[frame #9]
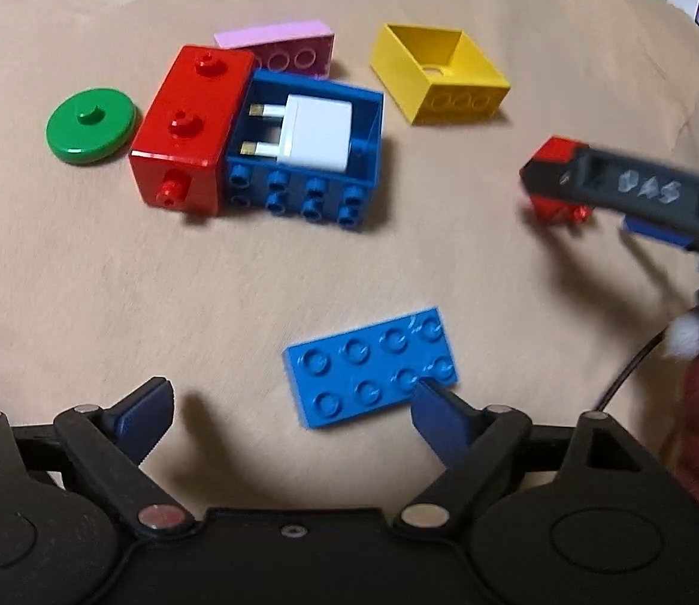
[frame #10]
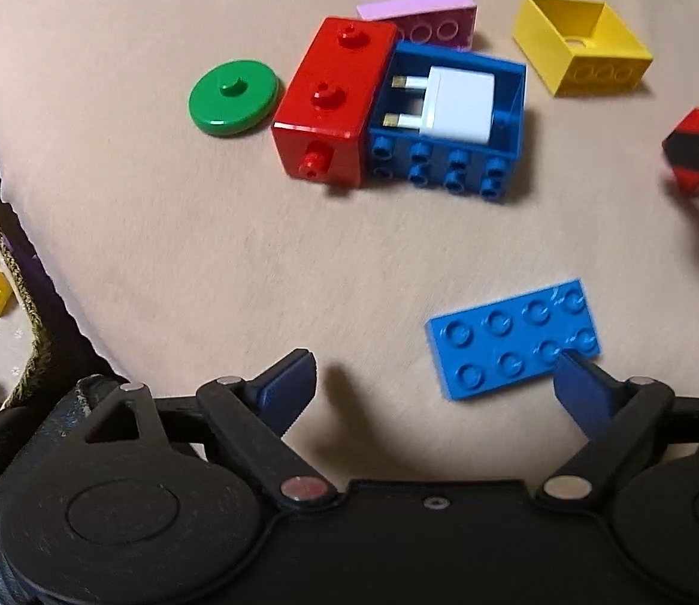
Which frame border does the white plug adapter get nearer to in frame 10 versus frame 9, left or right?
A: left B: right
B
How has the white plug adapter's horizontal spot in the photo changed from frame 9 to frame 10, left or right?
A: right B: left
A
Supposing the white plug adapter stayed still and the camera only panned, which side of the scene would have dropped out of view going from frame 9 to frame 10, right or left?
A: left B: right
B
